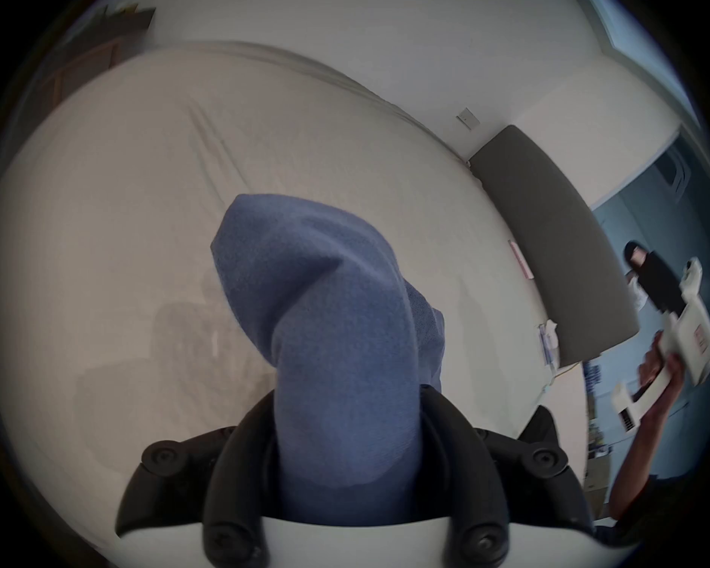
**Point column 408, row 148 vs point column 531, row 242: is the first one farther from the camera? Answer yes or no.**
No.

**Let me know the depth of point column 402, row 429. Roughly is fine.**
About 64 millimeters.

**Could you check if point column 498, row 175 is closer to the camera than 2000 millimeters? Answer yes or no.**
Yes.

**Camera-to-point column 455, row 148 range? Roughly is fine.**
About 1243 millimeters.

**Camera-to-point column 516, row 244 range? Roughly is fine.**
About 980 millimeters.

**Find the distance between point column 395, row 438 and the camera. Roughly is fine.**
About 61 millimeters.

